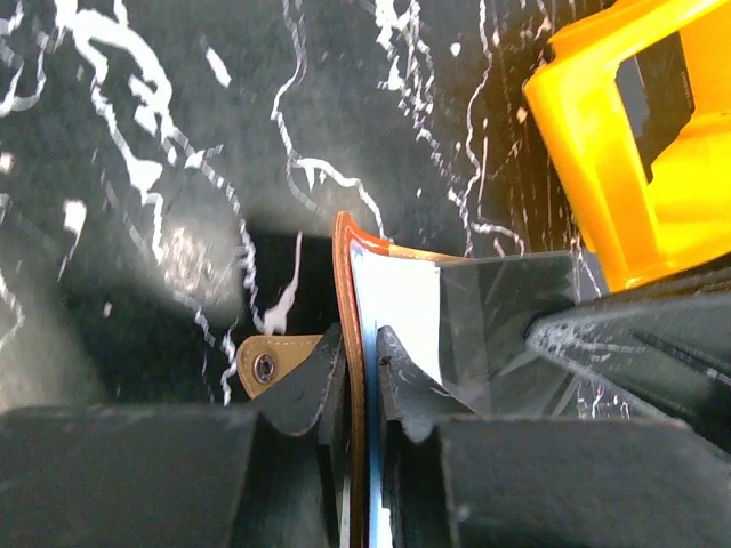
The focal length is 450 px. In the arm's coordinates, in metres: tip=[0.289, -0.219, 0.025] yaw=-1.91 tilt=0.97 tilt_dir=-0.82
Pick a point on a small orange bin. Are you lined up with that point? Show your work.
Small orange bin: at (579, 96)
Where the gripper would land if lowered vertically: (335, 328)
Error right in the image ≈ 0.085 m
Error up in the image ≈ 0.092 m
Image right, in the arm's axes = (cos(yaw), sin(yaw)) = (cos(-1.91), sin(-1.91)) = (-0.333, -0.943)
Image up, in the arm's axes = (-sin(yaw), cos(yaw)) = (0.943, -0.333)
Move = error right × image right + error up × image up = 0.085 × (-0.333, -0.943) + 0.092 × (0.943, -0.333) = (0.058, -0.111) m
Goal = tip + move = (0.289, -0.219) + (0.058, -0.111) = (0.347, -0.330) m
Length of the move = √(0.058² + (-0.111)²) = 0.125 m
Lined up (within 0.02 m)? 0.125 ≥ 0.02, so no
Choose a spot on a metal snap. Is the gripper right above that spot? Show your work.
Metal snap: at (265, 365)
Where the gripper would land if lowered vertically: (335, 328)
Error right in the image ≈ -0.029 m
Error up in the image ≈ -0.009 m
Image right, in the arm's axes = (cos(yaw), sin(yaw)) = (cos(-1.91), sin(-1.91)) = (-0.333, -0.943)
Image up, in the arm's axes = (-sin(yaw), cos(yaw)) = (0.943, -0.333)
Move = error right × image right + error up × image up = -0.029 × (-0.333, -0.943) + (-0.009) × (0.943, -0.333) = (0.001, 0.030) m
Goal = tip + move = (0.289, -0.219) + (0.001, 0.030) = (0.290, -0.189) m
Length of the move = √(0.001² + 0.030²) = 0.030 m
Lined up (within 0.02 m)? 0.030 ≥ 0.02, so no
